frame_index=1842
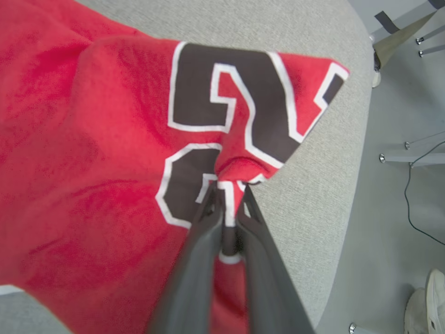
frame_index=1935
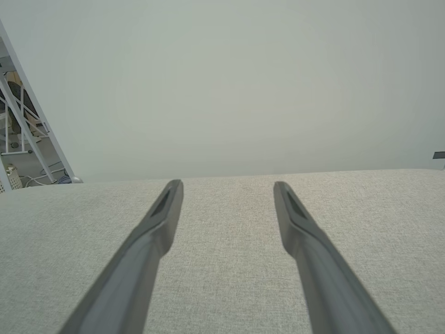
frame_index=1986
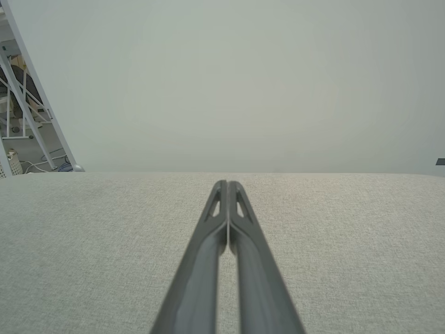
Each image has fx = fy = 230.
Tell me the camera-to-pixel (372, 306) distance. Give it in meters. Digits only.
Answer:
0.208
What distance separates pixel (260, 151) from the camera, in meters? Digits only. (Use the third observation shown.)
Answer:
0.655
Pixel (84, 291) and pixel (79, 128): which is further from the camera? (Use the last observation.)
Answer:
pixel (79, 128)
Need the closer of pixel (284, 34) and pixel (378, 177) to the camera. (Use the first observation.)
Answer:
pixel (284, 34)
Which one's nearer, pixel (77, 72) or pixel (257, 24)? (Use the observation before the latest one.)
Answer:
pixel (257, 24)
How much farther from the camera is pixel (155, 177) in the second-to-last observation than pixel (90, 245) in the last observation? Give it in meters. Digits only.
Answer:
0.466
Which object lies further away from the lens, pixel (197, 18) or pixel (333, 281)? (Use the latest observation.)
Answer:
pixel (197, 18)
